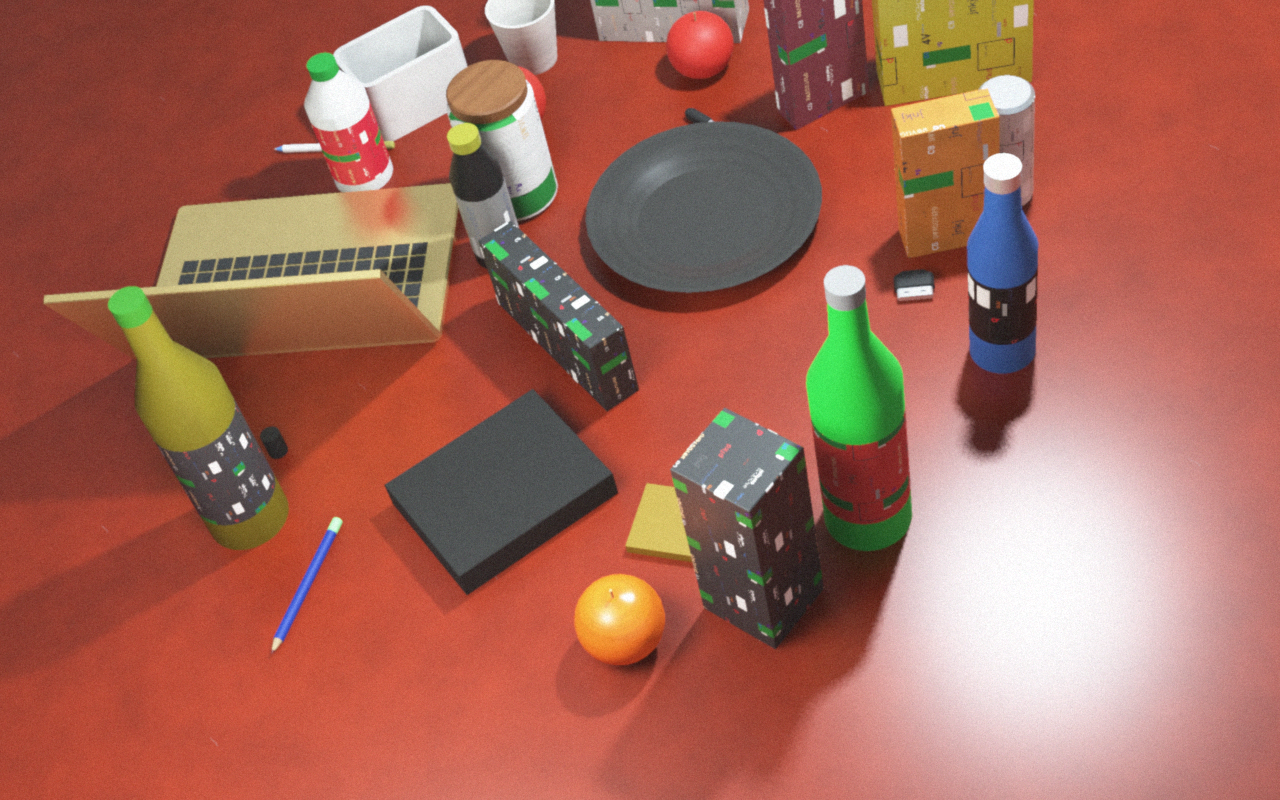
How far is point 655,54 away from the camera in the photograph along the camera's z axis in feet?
6.456

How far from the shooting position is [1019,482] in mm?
1536

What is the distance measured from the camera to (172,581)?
1.614m

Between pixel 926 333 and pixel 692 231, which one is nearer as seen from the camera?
pixel 926 333

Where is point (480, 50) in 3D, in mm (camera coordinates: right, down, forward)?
(-181, -398, 2020)

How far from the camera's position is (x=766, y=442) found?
4.443ft

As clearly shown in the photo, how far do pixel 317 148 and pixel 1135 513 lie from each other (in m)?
0.968

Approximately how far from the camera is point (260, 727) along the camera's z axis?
4.928ft

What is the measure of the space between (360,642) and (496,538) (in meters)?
0.148

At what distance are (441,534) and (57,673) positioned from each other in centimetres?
36.2

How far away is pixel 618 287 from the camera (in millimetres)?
1755

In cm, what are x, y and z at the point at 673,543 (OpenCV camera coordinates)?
(2.9, 12.5, 154.1)

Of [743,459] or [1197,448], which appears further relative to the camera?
[1197,448]

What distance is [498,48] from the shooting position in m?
2.017

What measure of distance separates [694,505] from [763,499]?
6.7 cm

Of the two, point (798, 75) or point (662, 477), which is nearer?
point (662, 477)

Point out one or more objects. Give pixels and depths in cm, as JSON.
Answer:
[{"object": "bin", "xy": [405, 69], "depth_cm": 189.4}, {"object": "box", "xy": [560, 315], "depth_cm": 161.7}]

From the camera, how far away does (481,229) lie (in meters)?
1.752
